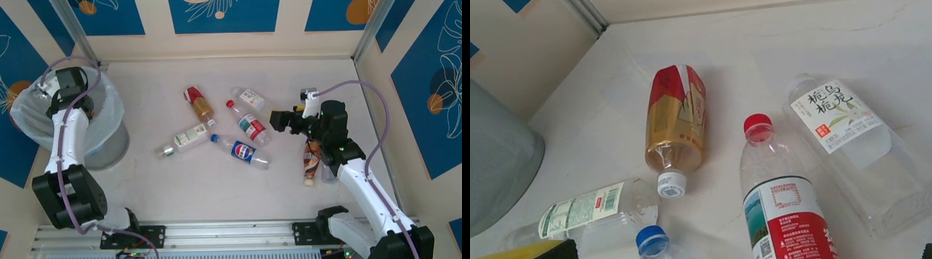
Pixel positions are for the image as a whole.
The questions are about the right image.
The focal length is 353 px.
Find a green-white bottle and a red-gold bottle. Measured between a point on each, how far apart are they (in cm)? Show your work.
Green-white bottle: pixel (585, 208), depth: about 37.1 cm
Red-gold bottle: pixel (675, 120), depth: about 40.9 cm
Gap across the image: about 13.0 cm
Depth gap = 40.9 - 37.1 = 3.8 cm
Distance = sqrt(gap across the image^2 + depth gap^2) = sqrt(13.0^2 + 3.8^2) = 13.5 cm
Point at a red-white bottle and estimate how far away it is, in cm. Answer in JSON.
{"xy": [786, 235], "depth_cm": 26.9}
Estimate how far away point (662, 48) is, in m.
0.654
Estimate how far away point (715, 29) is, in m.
0.615
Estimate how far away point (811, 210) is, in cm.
28.6
